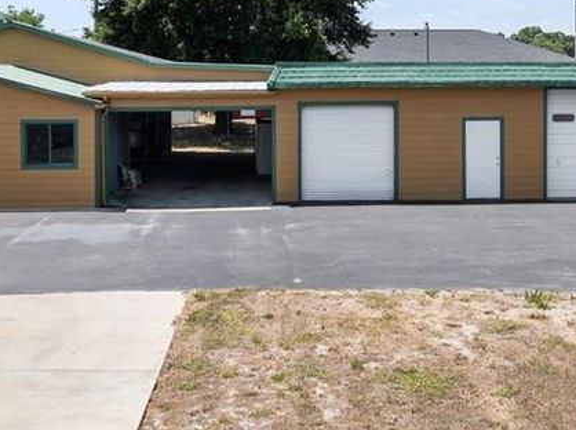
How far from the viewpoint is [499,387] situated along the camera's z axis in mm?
8108

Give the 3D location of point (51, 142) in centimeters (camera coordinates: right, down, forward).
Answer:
(-513, -159, 1975)

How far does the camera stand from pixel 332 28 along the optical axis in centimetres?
3781

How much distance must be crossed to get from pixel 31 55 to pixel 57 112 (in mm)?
5758

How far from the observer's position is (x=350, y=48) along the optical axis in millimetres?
39894

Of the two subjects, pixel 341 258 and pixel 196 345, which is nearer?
pixel 196 345

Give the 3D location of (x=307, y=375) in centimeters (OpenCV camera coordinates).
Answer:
(19, 145, 849)

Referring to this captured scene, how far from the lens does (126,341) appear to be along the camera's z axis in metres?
9.65

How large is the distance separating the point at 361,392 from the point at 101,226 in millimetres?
10208

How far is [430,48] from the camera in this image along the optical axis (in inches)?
1974

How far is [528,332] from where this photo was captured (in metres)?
9.73

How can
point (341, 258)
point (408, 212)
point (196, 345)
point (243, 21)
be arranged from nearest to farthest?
point (196, 345), point (341, 258), point (408, 212), point (243, 21)

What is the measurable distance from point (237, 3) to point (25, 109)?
16.2m

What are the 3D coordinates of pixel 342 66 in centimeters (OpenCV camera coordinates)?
(124, -336, 2030)

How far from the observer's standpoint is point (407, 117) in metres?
20.0

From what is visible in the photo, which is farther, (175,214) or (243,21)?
(243,21)

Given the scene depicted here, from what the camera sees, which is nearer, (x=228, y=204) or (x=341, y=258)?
(x=341, y=258)

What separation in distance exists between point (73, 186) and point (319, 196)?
534 cm

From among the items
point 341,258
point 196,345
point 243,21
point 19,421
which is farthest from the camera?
point 243,21

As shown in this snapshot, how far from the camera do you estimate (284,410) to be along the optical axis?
7.67 meters

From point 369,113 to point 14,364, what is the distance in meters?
12.5

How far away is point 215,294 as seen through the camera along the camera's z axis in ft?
38.1

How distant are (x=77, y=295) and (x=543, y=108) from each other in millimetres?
12382
